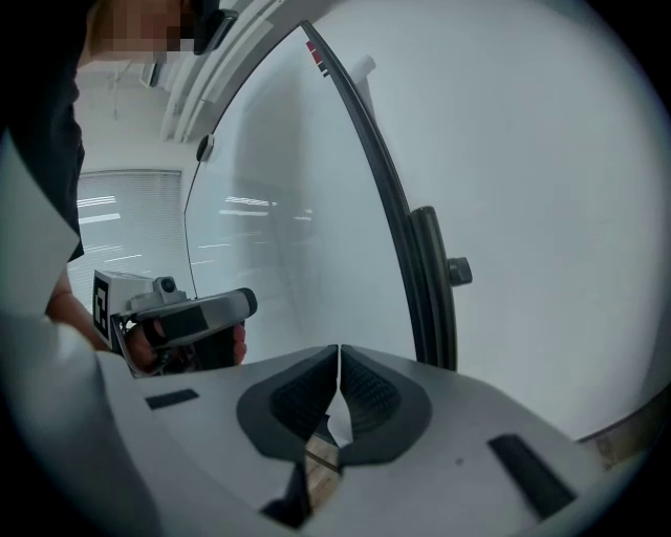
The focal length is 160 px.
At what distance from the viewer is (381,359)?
3.12 inches

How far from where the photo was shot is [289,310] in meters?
0.248

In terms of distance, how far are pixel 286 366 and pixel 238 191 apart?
36.8cm

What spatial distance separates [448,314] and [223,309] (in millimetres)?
181

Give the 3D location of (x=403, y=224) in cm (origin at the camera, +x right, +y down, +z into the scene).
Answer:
(5.9, -3.8, 13.2)

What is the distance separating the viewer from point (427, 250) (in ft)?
0.385

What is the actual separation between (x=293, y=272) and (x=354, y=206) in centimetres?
12.8

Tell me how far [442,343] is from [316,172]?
22.5 cm

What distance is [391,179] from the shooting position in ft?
0.425

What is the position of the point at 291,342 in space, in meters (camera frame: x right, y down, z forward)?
(-0.078, 0.133, 0.263)

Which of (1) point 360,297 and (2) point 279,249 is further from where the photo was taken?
(2) point 279,249

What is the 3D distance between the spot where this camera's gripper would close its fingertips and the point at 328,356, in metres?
0.015

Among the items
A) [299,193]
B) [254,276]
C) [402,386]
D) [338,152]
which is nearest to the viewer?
[402,386]

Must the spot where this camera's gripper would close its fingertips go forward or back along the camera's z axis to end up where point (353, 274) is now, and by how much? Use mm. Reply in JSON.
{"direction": "forward", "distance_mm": 64}

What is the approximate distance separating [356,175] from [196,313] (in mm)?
190

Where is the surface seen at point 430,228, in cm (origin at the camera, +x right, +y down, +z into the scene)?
(7.3, -3.1, 11.1)

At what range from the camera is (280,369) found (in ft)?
0.212

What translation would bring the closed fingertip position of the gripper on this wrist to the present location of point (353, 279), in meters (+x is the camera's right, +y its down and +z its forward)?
(0.026, -0.040, 0.065)

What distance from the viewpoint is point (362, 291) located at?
0.550 feet

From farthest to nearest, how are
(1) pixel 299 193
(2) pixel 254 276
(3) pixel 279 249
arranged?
(2) pixel 254 276
(3) pixel 279 249
(1) pixel 299 193

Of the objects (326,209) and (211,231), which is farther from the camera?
(211,231)

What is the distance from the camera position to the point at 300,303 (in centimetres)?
22.9

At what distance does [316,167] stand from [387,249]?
0.431 ft

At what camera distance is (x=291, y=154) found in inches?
7.61

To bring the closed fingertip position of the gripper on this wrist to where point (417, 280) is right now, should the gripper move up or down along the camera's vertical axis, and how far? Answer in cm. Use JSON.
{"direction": "up", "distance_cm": 4.2}

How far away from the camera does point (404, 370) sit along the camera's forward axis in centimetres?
6.3

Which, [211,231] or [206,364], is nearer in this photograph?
[206,364]
